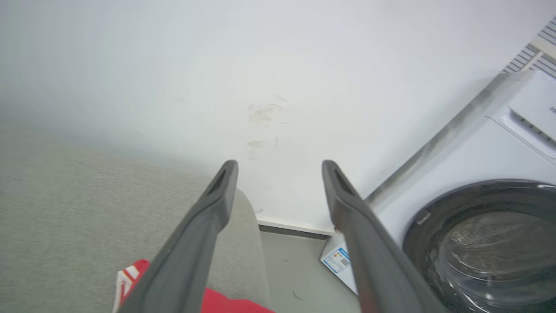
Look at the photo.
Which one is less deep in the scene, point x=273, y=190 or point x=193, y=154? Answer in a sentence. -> The nearer to the camera, of point x=273, y=190 and point x=193, y=154, is point x=193, y=154.
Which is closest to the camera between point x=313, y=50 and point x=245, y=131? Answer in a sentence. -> Weighing point x=313, y=50 against point x=245, y=131 for camera distance, the nearer is point x=313, y=50.
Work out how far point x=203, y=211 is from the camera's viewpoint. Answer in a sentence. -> Point x=203, y=211 sits 7.6 cm from the camera.
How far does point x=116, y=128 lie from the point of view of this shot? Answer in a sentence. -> Seen from the camera, point x=116, y=128 lies at a depth of 47.5 cm.
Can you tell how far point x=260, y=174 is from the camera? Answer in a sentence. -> Point x=260, y=174 has a depth from the camera of 63.0 cm.
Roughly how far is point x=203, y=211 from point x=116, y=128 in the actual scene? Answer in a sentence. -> In the real scene, point x=203, y=211 and point x=116, y=128 are separated by 52.9 cm, point to point.
